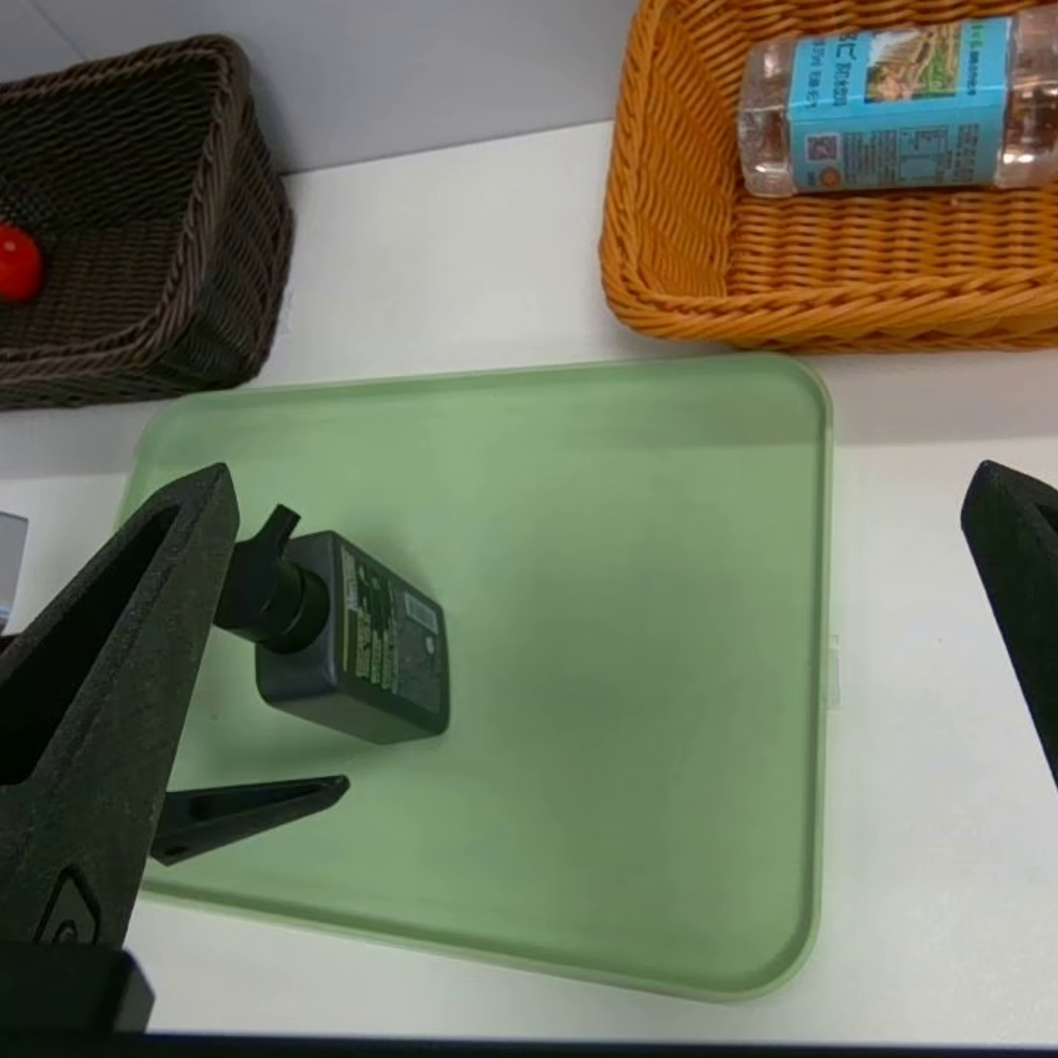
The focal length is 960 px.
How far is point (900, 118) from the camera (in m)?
0.39
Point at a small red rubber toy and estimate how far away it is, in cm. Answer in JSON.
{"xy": [0, 252], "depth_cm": 61.1}
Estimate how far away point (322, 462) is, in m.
0.51
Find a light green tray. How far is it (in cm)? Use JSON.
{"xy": [582, 839], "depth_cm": 39.0}
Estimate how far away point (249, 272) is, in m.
0.53
